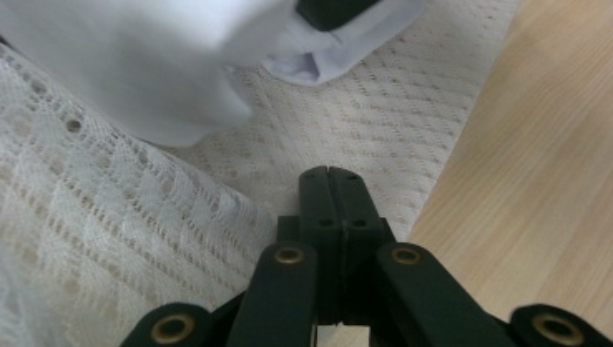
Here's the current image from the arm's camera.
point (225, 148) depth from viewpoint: 12 cm
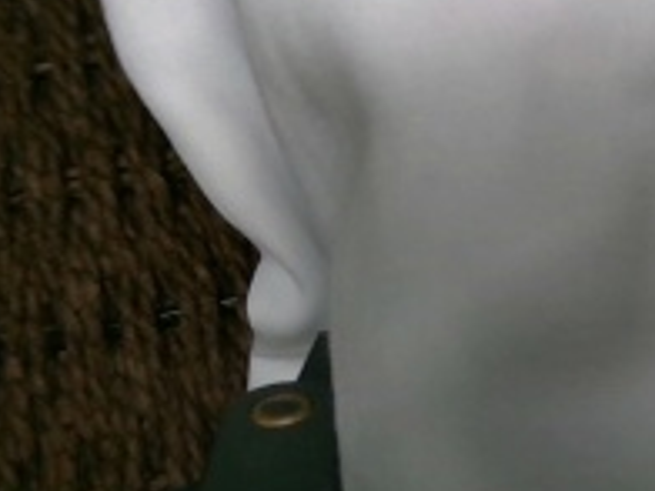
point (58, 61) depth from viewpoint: 15 cm
